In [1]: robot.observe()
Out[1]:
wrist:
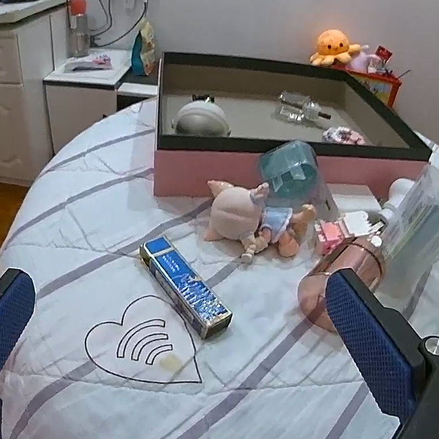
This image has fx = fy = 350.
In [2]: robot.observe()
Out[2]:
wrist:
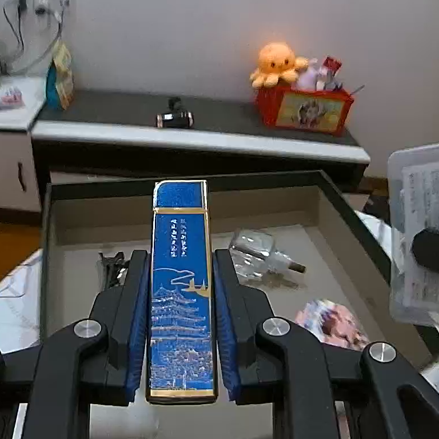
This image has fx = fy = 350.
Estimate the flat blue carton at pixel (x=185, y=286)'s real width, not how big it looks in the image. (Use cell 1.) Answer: 0.9 inches
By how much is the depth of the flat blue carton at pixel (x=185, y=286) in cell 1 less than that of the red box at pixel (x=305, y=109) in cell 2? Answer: 38.9 inches
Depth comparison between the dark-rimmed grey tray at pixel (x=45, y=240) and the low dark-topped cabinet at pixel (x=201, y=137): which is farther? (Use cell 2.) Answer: the low dark-topped cabinet
